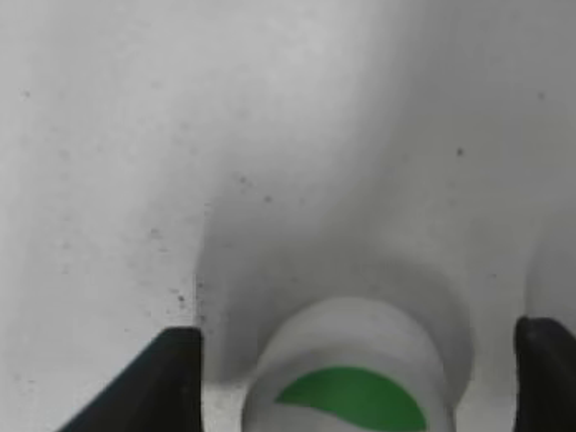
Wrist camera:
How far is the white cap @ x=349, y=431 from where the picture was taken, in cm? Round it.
11cm
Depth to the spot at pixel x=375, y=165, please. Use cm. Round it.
12cm
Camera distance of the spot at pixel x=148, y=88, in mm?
118mm
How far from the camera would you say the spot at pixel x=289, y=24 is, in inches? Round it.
4in
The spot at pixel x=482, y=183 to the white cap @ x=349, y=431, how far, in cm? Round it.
4cm
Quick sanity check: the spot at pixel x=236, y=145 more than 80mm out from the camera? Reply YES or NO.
YES
